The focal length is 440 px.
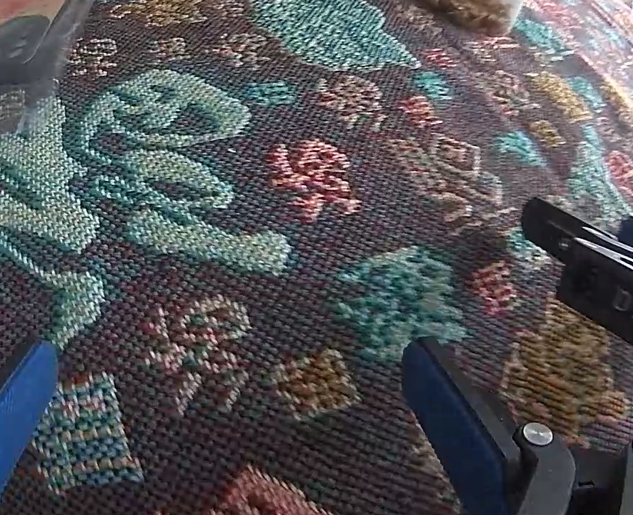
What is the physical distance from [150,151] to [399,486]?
157 mm

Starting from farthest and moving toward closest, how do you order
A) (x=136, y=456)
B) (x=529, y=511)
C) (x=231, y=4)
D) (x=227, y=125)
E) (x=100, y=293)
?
(x=231, y=4) > (x=227, y=125) > (x=100, y=293) > (x=136, y=456) > (x=529, y=511)

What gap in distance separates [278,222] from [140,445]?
0.094 metres

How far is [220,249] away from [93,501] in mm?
95

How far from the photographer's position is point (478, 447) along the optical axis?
79mm

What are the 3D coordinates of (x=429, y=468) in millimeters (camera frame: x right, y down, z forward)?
(40, 69, 131)

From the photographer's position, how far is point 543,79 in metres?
0.275

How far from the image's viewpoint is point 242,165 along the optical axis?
0.176m

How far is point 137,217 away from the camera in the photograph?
0.153 meters

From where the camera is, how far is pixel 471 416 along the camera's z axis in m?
0.085

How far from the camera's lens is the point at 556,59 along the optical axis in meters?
0.301

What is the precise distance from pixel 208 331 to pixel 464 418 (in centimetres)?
8.5

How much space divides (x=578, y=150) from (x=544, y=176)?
0.051 m

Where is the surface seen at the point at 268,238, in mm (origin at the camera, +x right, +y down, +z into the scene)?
(-17, -7, 161)

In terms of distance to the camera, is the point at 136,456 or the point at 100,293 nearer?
the point at 136,456

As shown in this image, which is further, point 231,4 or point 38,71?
point 231,4

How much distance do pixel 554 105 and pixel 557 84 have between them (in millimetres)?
35

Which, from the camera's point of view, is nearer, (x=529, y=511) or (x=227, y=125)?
(x=529, y=511)

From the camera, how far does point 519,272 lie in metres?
0.180

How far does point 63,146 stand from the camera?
0.523 ft

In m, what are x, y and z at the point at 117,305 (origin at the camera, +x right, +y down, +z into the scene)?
(-0.065, 0.017, 0.134)

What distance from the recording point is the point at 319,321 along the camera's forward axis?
0.490 feet

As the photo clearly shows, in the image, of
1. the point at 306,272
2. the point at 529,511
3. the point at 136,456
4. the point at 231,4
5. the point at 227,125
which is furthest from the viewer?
the point at 231,4
